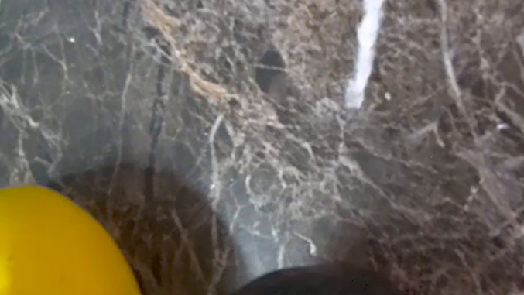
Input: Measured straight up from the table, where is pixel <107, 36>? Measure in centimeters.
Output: 0 cm
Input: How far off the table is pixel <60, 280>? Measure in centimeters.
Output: 3 cm
